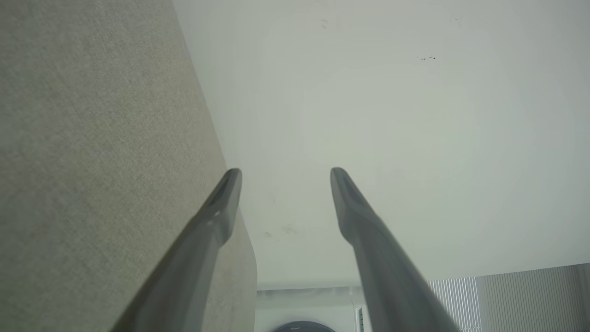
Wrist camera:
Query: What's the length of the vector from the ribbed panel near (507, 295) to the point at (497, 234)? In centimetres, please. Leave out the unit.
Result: 29.3
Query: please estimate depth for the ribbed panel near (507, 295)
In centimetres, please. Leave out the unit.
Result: 92.2
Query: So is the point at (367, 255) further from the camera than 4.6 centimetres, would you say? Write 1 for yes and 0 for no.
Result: 1
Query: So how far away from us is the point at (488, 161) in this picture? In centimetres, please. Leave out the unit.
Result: 69.3
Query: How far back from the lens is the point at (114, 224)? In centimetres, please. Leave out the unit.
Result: 17.3
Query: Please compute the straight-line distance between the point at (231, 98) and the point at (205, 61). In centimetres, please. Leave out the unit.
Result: 10.5
